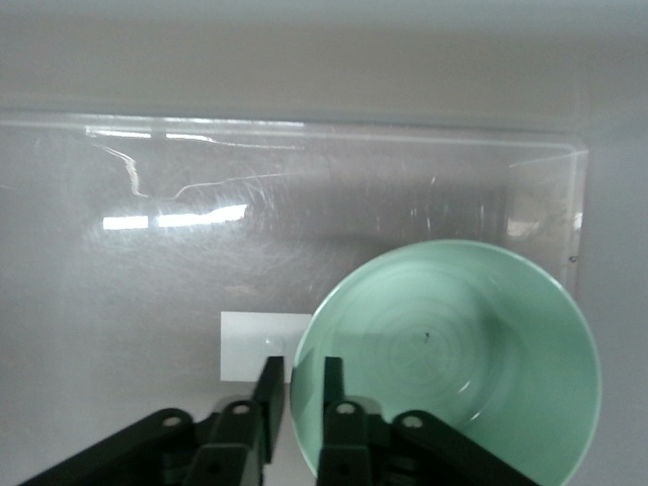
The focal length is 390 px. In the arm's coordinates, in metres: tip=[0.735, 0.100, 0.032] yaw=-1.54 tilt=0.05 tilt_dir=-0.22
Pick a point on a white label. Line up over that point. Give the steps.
White label: pixel (253, 344)
Going straight down, the gripper lands at: (302, 395)
Gap right in the picture ≈ -0.026 m
Gap up in the picture ≈ 0.013 m
Picture right, in the arm's axes = (cos(yaw), sin(yaw)) = (cos(-1.54), sin(-1.54)) = (0.031, -1.000)
Picture up, in the arm's axes = (-sin(yaw), cos(yaw)) = (1.000, 0.031)
Move = gap right · picture right + gap up · picture up = -0.026 · (0.031, -1.000) + 0.013 · (1.000, 0.031) = (0.012, 0.026) m
Goal = tip + move = (0.735, 0.100) + (0.012, 0.026) = (0.747, 0.126) m
Length of the move = √(0.012² + 0.026²) = 0.029 m
Lined up to begin with (within 0.02 m)? 0.029 ≥ 0.02, so no
